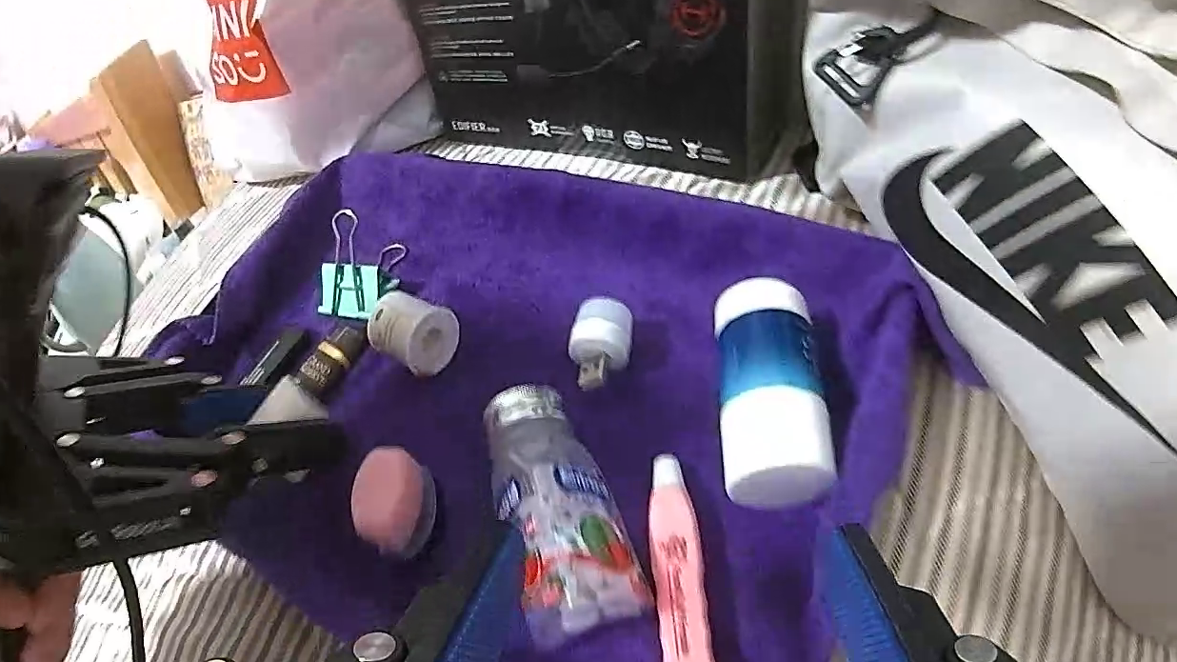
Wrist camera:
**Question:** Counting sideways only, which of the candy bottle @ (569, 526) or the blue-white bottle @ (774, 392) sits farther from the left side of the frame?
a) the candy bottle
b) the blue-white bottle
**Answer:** b)

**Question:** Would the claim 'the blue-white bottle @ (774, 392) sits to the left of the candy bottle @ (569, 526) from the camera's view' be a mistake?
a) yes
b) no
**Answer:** a)

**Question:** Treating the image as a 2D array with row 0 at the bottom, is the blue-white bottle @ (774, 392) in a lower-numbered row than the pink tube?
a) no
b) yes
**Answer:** a)

